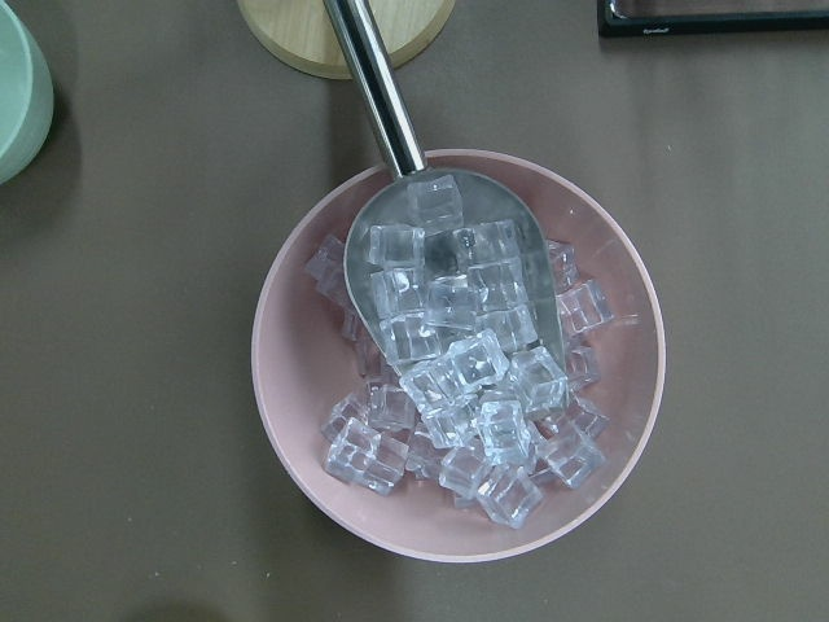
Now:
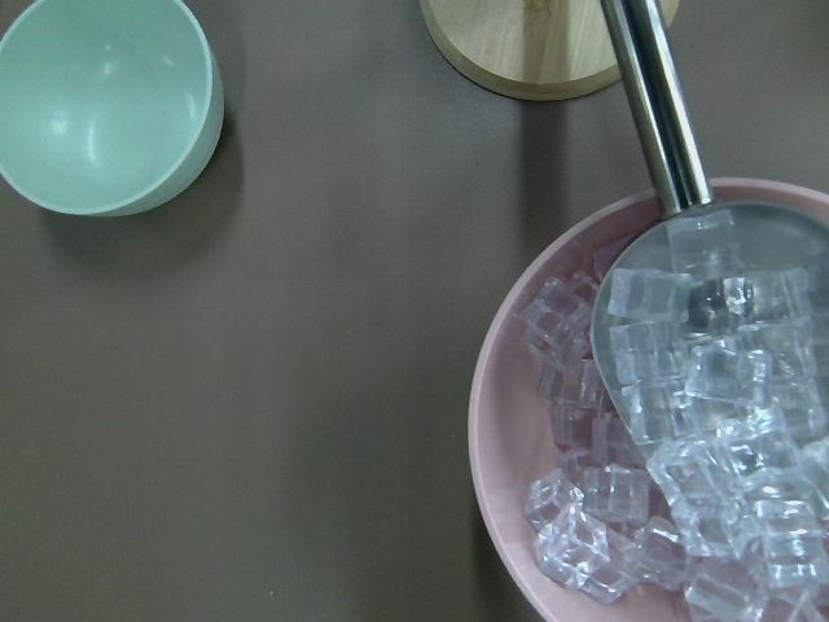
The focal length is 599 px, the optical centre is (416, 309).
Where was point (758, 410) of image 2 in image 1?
[478, 332]
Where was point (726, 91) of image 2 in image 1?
[499, 70]
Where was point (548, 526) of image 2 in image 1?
[338, 437]
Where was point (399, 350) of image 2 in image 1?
[231, 304]
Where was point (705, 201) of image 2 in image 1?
[419, 169]
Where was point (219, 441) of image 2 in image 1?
[74, 393]
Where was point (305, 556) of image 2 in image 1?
[157, 486]
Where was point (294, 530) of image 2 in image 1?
[147, 465]
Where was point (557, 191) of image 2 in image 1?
[361, 160]
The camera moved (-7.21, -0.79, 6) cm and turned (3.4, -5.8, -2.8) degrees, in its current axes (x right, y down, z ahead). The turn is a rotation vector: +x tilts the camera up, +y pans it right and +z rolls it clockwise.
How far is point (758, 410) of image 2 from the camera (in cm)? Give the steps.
Same point in image 1: (478, 332)
Lens distortion: small
Corrected for the turn = (478, 332) rotated by (-3.4, 5.8, 2.8) degrees = (538, 373)
Shift in x = 538 - 758 = -220 px
Pixels from centre = 538 - 416 = 122 px
Depth = (focal length * move right - pixels from centre * move ahead) / shift = (599 * (-7.21) - 122 * 6) / (-220) = (-4318.79 - 732) / (-220) = -5050.79 / (-220) = 23.0 cm
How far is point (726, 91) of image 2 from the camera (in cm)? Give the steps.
Same point in image 1: (499, 70)
Lens distortion: small
Corrected for the turn = (499, 70) rotated by (-3.4, 5.8, 2.8) degrees = (570, 112)
Shift in x = 570 - 726 = -156 px
Pixels from centre = 570 - 416 = 154 px
Depth = (focal length * move right - pixels from centre * move ahead) / shift = (599 * (-7.21) - 154 * 6) / (-156) = (-4318.79 - 924) / (-156) = -5242.79 / (-156) = 33.6 cm
